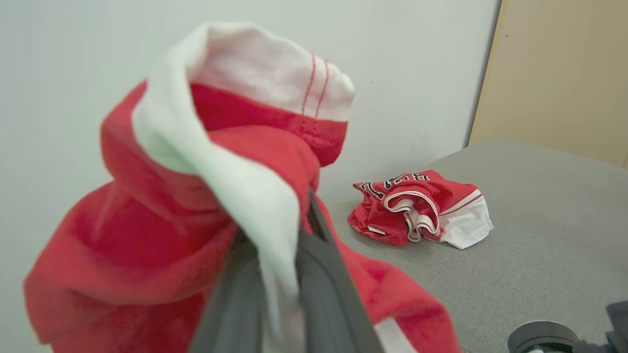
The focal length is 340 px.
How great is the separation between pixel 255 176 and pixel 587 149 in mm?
1584

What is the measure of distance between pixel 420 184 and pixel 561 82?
3.586 ft

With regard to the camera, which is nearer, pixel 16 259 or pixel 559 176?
pixel 16 259

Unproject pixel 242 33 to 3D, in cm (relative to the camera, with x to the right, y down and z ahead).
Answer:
(-2.1, -4.2, 9.5)

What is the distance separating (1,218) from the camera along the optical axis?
17.78 inches

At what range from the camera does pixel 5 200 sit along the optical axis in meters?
0.450

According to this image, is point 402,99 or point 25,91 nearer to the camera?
point 25,91

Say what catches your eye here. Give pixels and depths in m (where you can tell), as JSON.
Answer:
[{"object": "grey seat", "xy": [555, 233], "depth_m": 0.609}, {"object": "clothing", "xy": [143, 246]}]

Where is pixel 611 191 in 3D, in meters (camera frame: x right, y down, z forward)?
(0.644, 0.033, 0.772)

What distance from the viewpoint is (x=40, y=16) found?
41.8 cm

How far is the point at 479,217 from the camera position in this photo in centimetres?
56.9

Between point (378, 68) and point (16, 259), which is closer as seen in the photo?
point (16, 259)

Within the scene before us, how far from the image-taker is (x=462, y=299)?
47.3 centimetres

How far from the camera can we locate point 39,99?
44.7 cm

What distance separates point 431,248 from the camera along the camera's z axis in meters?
0.557

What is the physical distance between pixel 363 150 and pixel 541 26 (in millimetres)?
846

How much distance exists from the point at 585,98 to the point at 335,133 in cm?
151.1

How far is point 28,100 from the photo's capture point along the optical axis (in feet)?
1.435
